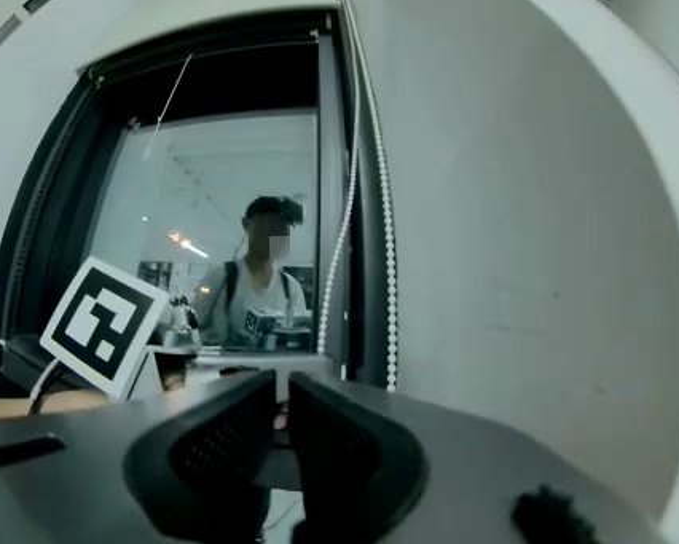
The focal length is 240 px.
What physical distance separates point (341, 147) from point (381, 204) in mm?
125

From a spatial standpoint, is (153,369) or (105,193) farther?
(105,193)

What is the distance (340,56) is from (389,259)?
413 millimetres

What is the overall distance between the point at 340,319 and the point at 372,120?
0.27 metres

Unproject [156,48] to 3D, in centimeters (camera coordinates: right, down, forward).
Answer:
(-42.0, -55.7, 33.4)

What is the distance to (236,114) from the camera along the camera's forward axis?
505 millimetres

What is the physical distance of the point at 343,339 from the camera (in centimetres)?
27.8

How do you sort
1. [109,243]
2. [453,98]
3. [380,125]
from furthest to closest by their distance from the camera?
1. [109,243]
2. [380,125]
3. [453,98]

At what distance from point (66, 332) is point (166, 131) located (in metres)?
0.69

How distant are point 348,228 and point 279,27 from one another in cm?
50.4

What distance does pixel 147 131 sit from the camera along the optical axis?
49.6 cm

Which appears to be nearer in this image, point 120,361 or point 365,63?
point 120,361

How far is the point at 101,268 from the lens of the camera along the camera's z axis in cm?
9.8

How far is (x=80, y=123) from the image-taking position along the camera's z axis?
32.3 centimetres

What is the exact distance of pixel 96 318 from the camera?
0.09m

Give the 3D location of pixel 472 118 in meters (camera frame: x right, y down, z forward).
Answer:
(0.074, -0.078, 0.110)

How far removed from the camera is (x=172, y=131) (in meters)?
0.50

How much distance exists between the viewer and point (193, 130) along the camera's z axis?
50.0cm

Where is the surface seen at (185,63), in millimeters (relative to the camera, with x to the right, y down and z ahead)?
(-339, -499, 368)

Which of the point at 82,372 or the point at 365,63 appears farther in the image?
the point at 365,63

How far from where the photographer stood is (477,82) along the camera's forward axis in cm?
9.8

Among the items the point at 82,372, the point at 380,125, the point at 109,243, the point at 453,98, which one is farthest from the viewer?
the point at 109,243

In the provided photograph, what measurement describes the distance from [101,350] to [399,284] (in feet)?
0.82
